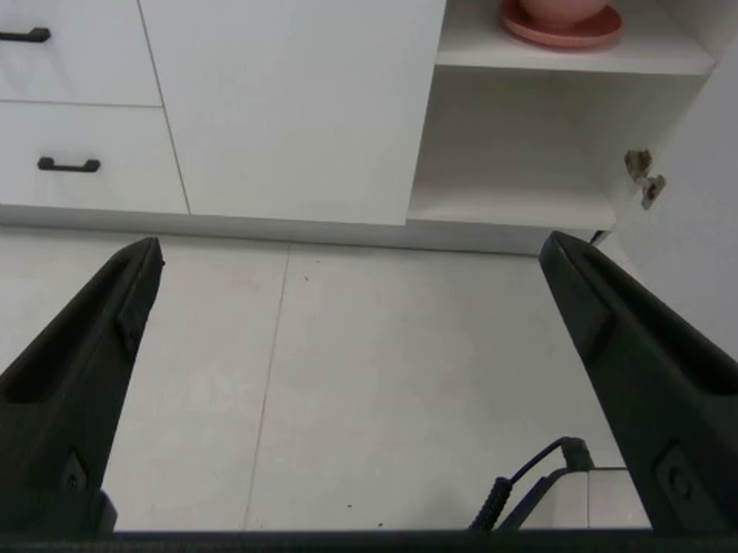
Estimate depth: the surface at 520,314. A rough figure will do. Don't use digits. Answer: ninety-one centimetres
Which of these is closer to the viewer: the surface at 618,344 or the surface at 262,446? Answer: the surface at 618,344
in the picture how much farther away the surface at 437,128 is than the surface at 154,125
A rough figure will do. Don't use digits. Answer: thirty-one centimetres
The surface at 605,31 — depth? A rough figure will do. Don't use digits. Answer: seventy-two centimetres
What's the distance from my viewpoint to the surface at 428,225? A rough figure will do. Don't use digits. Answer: ninety-four centimetres
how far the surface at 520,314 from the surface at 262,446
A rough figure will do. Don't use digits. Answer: forty-nine centimetres
